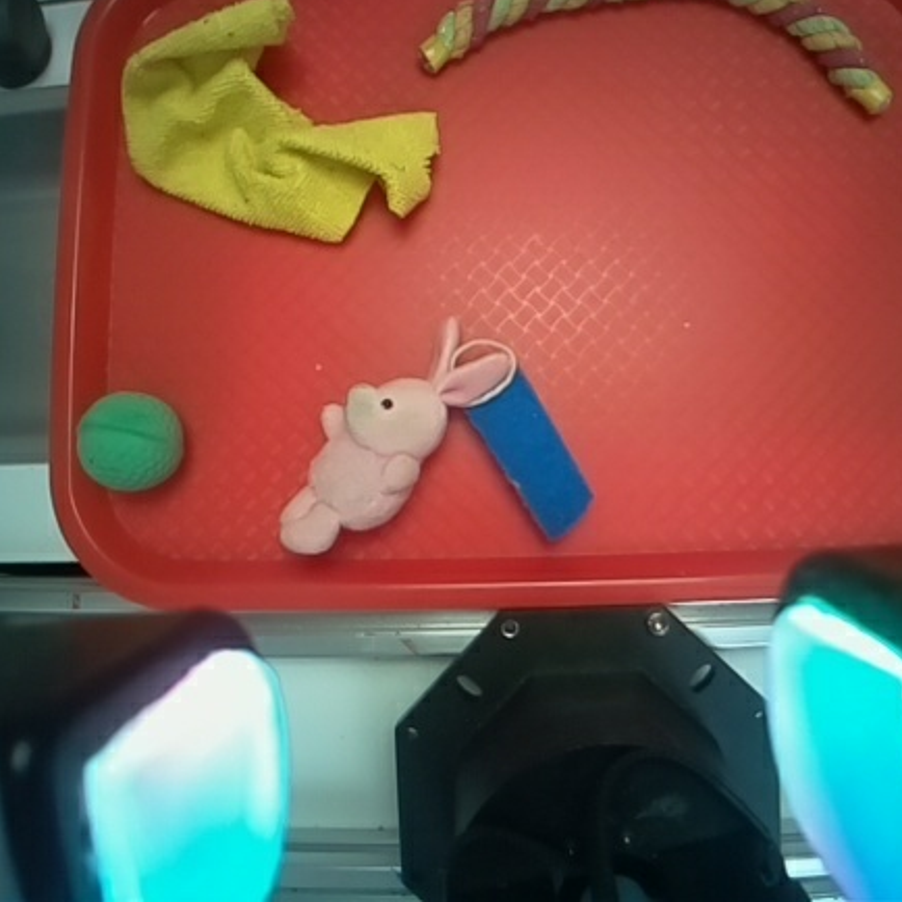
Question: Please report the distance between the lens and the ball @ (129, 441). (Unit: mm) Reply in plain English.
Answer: It's 250 mm away.

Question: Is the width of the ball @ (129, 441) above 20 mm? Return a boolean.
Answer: true

